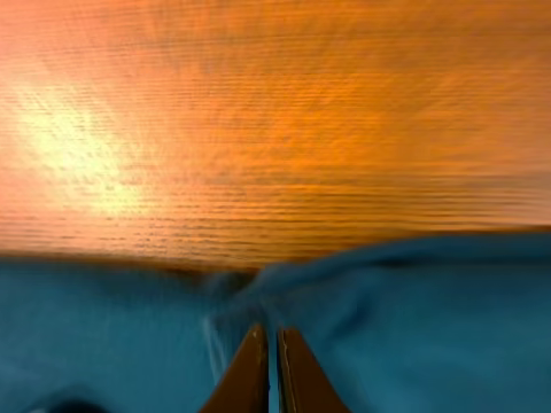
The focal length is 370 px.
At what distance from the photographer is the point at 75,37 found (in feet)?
0.571

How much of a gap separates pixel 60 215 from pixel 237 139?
0.094m

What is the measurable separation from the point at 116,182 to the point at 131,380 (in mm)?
90

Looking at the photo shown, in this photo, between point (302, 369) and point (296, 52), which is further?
point (296, 52)

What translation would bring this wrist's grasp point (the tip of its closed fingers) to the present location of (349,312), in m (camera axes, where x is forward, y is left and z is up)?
(0.063, -0.031, -0.011)

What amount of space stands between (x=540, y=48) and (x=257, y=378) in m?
0.166

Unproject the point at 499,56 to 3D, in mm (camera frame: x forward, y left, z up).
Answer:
(149, -92, 61)

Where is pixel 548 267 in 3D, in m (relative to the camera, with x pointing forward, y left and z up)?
(0.149, -0.111, -0.025)

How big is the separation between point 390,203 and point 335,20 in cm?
8.2

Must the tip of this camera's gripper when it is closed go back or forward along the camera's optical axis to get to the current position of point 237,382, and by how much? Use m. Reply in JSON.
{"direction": "back", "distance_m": 0.031}

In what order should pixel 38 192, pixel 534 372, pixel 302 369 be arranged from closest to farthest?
pixel 302 369 < pixel 534 372 < pixel 38 192

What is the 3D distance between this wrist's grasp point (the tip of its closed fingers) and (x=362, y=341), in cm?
7.8

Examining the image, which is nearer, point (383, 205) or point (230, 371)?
point (230, 371)

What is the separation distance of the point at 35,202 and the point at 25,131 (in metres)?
0.035

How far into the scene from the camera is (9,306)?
175 millimetres

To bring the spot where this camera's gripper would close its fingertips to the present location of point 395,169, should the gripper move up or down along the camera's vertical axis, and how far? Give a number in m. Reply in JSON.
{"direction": "up", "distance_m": 0.050}

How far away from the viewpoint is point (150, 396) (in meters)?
0.165

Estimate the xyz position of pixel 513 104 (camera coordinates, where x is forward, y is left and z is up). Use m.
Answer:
(0.150, -0.098, 0.042)

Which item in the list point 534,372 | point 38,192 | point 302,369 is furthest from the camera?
point 38,192

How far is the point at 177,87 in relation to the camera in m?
0.168

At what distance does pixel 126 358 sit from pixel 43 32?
157 mm

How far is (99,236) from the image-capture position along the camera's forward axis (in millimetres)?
177

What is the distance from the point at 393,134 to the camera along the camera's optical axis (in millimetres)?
157

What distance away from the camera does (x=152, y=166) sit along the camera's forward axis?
17.2 centimetres

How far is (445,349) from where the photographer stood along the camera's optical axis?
156mm

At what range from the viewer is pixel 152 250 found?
0.572ft

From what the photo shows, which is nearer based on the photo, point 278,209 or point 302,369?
point 302,369
